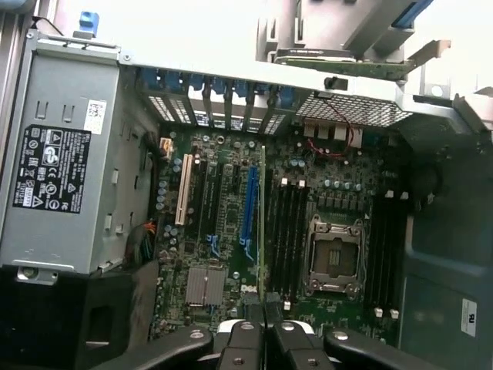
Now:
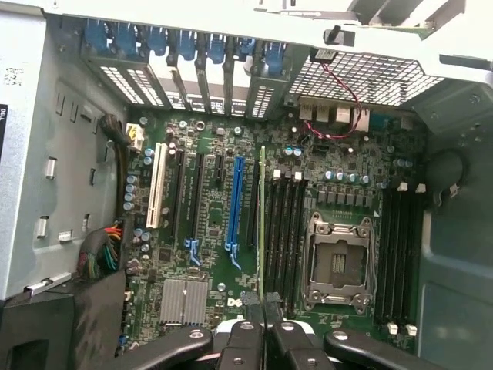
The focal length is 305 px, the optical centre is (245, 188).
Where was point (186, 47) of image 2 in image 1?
[219, 85]
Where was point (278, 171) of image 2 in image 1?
[285, 179]
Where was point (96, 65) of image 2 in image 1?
[145, 96]
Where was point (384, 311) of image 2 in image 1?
[372, 298]
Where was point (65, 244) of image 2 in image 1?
[119, 236]
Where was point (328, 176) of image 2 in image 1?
[327, 184]
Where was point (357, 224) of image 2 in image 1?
[350, 225]
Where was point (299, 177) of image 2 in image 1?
[302, 185]
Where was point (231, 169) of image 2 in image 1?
[246, 176]
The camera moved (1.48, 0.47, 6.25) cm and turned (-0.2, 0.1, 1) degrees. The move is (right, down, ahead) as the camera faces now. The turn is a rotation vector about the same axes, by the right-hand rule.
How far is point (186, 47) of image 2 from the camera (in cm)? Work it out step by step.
Match in image 1: (219, 85)
Lens distortion: small
Corrected for the turn = (219, 85) rotated by (0.2, -0.1, -1) degrees = (217, 84)
Disparity in y = 84 - 47 = 37 px
Pixels from centre = 84 - 188 = -104 px
Depth = (focal length * move down - pixels from centre * move ahead) / disparity = (305 * 0.47 - (-104) * 6.25) / 37 = (143.35 - (-650)) / 37 = 793.35 / 37 = 21.4 cm
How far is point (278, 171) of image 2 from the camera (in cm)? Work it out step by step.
Match in image 1: (285, 179)
Lens distortion: small
Corrected for the turn = (285, 179) rotated by (0.2, -0.1, -1) degrees = (284, 177)
Disparity in x = 284 - 278 = 6 px, too small to triangulate
Depth by eye ~ 30.8 cm
